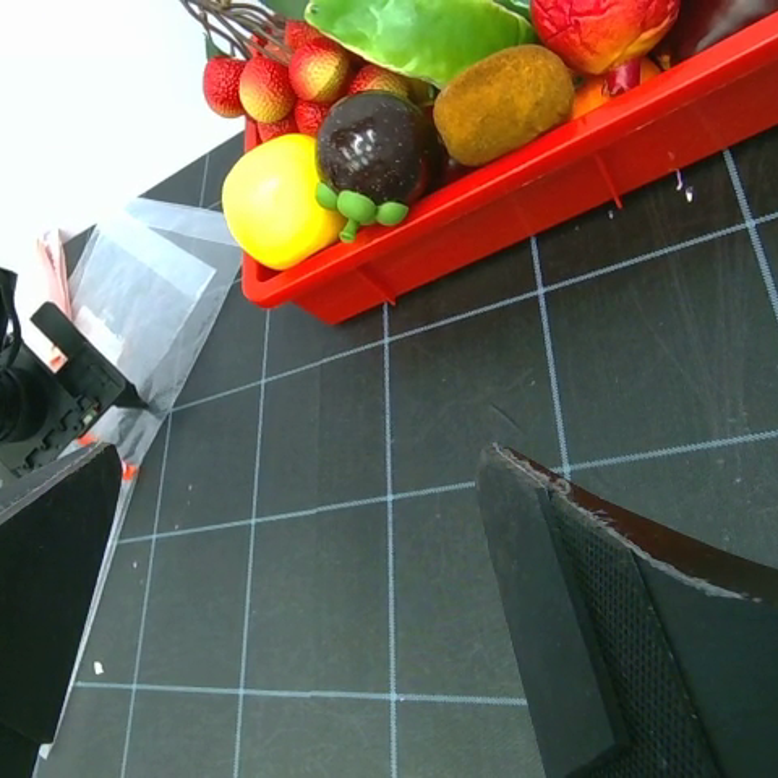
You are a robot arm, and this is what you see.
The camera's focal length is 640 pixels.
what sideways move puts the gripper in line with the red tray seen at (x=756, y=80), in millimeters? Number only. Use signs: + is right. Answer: 203
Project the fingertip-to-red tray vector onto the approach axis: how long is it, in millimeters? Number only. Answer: 205
